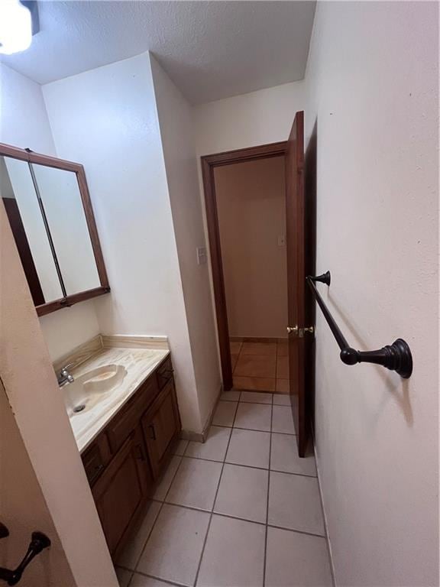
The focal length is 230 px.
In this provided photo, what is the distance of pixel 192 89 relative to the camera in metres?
1.57

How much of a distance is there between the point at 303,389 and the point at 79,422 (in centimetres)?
123

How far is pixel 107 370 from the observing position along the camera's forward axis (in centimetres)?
145

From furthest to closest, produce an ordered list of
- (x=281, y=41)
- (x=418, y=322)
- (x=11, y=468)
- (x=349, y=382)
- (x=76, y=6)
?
1. (x=281, y=41)
2. (x=76, y=6)
3. (x=349, y=382)
4. (x=11, y=468)
5. (x=418, y=322)

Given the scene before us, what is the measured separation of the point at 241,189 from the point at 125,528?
9.72ft

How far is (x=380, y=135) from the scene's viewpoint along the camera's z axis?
455 millimetres

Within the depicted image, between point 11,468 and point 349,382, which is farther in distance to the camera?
point 349,382

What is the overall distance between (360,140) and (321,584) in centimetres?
171

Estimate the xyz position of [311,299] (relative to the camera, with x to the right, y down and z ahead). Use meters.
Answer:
(0.60, 0.04, 1.50)

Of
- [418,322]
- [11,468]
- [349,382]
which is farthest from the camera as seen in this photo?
[349,382]

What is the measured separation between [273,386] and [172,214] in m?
1.89

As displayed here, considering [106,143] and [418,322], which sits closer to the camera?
[418,322]

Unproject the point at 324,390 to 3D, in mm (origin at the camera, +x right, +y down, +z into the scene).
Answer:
(526, 491, 1153)

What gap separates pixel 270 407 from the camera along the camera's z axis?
2.05 meters

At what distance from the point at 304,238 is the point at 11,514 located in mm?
1489

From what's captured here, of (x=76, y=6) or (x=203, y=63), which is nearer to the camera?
(x=76, y=6)

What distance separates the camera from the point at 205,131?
5.88ft

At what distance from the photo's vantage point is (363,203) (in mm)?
564

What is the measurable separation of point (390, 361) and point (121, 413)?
3.83ft

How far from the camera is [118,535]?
109 cm

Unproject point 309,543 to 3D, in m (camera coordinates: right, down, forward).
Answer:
(0.44, 1.24, 1.13)

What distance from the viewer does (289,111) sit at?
1645 mm

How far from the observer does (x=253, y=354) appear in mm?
2895
